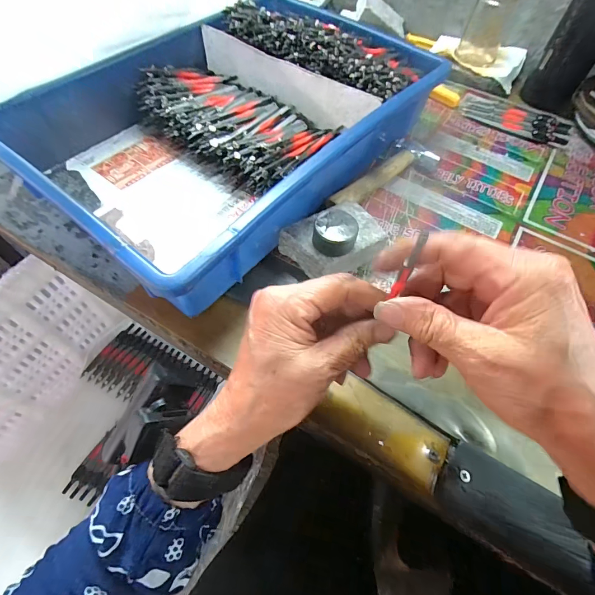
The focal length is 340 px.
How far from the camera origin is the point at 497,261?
0.492 feet

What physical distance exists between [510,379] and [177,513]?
0.606 ft

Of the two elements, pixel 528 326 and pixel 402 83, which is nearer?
pixel 528 326

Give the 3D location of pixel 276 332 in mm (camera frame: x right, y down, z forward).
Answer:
(-11, 19, 179)

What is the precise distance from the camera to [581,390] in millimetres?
130

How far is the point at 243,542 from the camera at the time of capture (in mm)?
372

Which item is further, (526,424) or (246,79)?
(246,79)

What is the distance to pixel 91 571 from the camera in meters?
0.19

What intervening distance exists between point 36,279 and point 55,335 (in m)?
0.11

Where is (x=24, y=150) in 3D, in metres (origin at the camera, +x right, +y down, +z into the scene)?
(-0.273, -0.146, 0.338)

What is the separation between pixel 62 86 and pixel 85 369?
47.2cm

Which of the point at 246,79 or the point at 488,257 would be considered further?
the point at 246,79

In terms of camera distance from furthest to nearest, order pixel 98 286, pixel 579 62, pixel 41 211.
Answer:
pixel 579 62 > pixel 41 211 > pixel 98 286

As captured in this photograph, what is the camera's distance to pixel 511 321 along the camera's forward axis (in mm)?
146

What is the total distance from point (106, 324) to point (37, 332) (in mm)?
127

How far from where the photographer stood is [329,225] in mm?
291

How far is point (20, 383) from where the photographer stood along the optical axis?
51.5cm

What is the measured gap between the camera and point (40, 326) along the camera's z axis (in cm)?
50.1

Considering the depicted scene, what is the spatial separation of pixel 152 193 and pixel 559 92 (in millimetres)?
557

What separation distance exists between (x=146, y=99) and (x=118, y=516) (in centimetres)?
40.6

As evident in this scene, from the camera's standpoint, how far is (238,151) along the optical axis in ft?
1.14

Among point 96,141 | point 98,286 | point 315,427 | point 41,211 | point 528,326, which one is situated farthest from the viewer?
point 96,141

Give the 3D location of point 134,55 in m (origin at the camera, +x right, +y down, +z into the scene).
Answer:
(-0.180, -0.267, 0.379)
